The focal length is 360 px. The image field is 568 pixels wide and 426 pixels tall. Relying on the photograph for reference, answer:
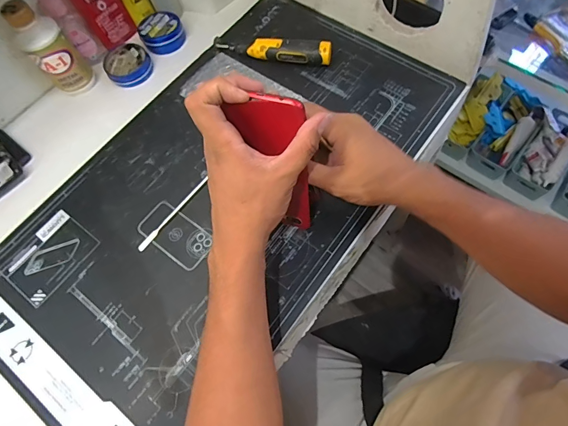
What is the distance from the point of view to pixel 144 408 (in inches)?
14.30

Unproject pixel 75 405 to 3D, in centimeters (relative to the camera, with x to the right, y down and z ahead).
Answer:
(-20.2, 18.9, 37.2)

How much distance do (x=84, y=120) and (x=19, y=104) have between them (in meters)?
0.085

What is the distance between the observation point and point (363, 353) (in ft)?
2.020

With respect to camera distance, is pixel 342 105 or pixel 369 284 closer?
pixel 342 105

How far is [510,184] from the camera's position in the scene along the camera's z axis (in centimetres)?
87.3

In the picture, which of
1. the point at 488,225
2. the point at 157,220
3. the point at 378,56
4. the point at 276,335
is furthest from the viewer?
the point at 378,56

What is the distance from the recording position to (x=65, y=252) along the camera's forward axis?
1.447 feet

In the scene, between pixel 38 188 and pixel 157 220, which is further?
pixel 38 188

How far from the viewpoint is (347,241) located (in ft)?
1.342

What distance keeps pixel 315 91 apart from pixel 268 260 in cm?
24.0

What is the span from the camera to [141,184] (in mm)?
466

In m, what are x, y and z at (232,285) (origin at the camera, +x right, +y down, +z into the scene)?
(-0.042, 0.061, 0.308)

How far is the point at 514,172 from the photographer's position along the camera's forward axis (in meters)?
0.851

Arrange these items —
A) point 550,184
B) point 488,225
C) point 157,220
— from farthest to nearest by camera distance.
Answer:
1. point 550,184
2. point 157,220
3. point 488,225

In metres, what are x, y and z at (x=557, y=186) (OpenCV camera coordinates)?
(0.654, -0.063, 0.819)

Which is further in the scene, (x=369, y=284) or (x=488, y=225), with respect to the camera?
(x=369, y=284)

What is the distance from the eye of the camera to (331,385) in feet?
1.656

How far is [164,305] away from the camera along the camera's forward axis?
0.400 meters

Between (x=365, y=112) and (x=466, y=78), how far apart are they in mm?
141

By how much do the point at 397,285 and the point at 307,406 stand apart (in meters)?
0.714

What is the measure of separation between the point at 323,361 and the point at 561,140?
80.0 centimetres

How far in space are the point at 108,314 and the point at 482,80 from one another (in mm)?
994
